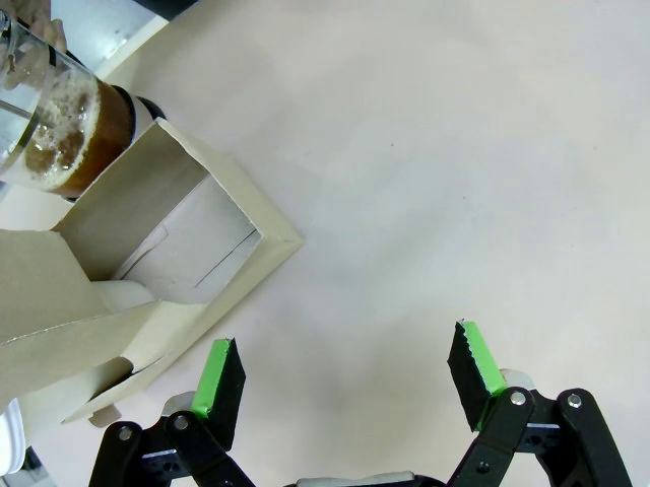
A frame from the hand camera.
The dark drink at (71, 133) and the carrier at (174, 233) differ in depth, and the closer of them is the dark drink.
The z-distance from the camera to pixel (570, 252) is 21.5 cm.
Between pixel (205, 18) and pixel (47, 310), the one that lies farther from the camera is pixel (205, 18).
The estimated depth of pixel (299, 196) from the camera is 24.4 cm.
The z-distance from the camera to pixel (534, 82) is 22.3 cm.
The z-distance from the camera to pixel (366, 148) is 23.9 cm.
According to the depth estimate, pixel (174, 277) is 25.5 cm from the camera.
